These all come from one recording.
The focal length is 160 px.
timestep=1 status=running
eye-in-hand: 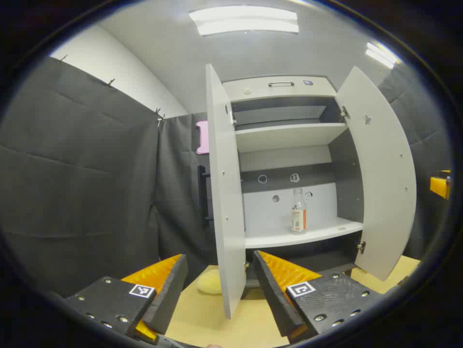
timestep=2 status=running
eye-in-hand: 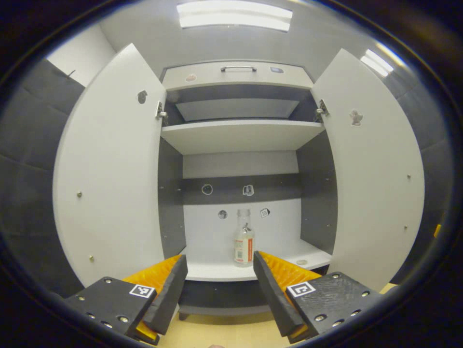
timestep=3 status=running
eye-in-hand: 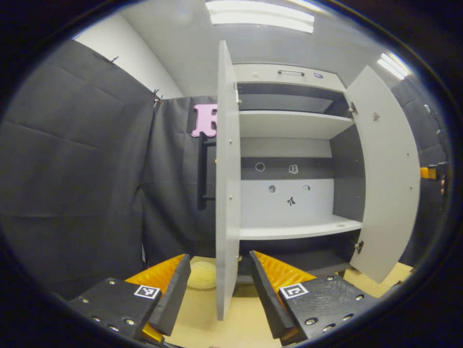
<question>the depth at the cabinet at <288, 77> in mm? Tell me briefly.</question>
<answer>It's about 507 mm away.</answer>
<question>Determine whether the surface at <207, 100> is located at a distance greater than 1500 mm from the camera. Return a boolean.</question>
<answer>False</answer>
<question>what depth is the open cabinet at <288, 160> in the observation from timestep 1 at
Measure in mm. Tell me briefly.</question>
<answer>Roughly 793 mm.</answer>
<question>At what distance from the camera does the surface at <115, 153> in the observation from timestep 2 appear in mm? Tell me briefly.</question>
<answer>It's about 207 mm away.</answer>
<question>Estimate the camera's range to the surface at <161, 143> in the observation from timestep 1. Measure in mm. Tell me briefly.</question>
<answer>I'd say 1197 mm.</answer>
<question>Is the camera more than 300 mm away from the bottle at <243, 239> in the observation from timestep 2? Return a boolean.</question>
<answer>True</answer>
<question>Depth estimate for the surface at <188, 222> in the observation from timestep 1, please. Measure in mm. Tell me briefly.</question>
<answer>I'd estimate 996 mm.</answer>
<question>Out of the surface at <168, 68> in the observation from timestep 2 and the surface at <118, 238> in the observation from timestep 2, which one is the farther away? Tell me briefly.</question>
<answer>The surface at <168, 68> in the observation from timestep 2, I'd say.</answer>
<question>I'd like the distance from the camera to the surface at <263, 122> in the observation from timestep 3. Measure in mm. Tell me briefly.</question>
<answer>The depth is 594 mm.</answer>
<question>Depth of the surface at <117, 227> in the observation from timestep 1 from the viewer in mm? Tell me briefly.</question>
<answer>Approximately 656 mm.</answer>
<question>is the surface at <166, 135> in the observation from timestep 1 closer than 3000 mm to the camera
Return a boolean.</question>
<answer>True</answer>
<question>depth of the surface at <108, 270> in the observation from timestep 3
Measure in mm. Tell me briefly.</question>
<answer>About 477 mm from the camera.</answer>
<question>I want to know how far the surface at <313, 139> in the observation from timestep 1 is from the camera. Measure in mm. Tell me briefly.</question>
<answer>It's roughly 672 mm from the lens.</answer>
